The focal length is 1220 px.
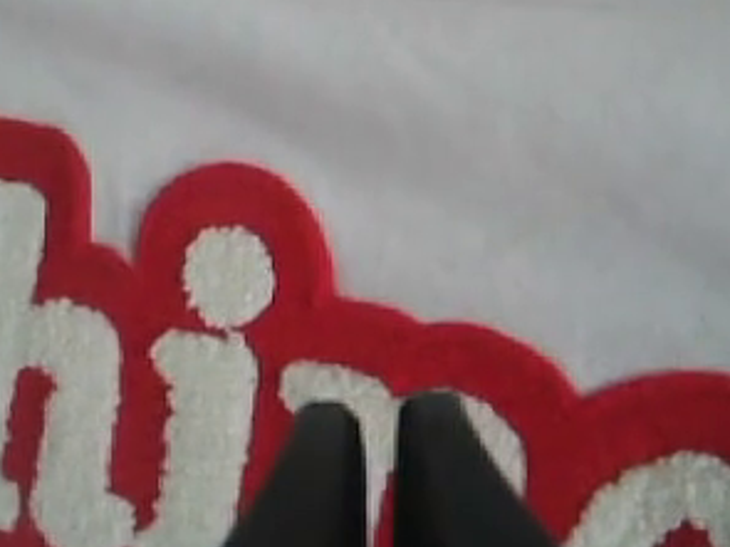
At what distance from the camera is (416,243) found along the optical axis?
19.1cm

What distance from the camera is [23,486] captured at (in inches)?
8.64

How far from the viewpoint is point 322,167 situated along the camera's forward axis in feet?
0.65

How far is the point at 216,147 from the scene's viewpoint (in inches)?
8.04

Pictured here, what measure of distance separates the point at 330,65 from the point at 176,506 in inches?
3.03

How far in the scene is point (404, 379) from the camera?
190mm

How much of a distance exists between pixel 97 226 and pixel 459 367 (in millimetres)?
70

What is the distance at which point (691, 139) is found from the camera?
175mm

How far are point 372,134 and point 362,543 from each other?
11.0cm

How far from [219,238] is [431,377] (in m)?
0.04

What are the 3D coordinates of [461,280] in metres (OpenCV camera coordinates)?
(0.015, 0.001, 0.188)

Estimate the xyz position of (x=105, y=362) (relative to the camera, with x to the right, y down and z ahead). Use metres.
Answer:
(-0.045, 0.015, 0.212)

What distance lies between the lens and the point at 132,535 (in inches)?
8.29

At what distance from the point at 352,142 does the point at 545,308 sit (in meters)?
0.04

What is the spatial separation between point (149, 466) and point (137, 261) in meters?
0.03

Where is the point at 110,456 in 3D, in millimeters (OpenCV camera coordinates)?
(-43, 31, 212)

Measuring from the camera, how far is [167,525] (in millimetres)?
207

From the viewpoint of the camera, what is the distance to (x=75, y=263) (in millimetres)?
215
